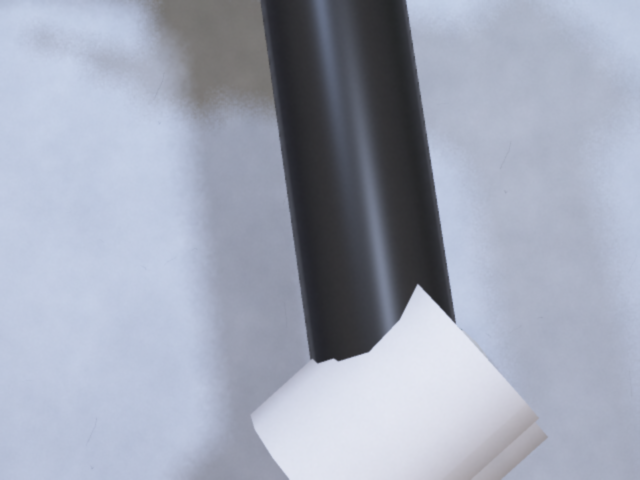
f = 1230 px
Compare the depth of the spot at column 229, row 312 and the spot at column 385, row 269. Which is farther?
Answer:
The spot at column 229, row 312
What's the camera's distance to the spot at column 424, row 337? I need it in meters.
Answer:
0.48 m
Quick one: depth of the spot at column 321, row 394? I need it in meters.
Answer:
0.49 m
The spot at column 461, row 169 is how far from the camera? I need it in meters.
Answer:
0.86 m
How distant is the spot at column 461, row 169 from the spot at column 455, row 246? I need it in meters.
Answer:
0.05 m
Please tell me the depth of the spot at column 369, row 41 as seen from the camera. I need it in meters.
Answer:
0.51 m
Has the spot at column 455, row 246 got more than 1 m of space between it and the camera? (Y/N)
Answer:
N
